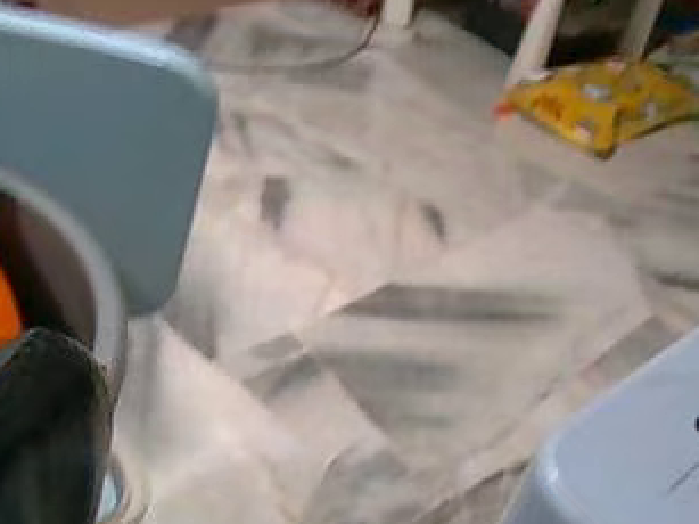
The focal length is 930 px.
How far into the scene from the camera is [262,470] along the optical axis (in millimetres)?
1188

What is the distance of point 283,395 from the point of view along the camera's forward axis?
1299 mm

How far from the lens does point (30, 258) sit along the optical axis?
547mm

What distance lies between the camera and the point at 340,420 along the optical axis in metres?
1.279

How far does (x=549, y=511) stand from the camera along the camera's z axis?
0.216 m

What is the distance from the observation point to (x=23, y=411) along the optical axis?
79mm

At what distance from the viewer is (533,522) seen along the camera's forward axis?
0.222 metres

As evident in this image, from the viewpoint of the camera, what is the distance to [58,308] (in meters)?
0.542
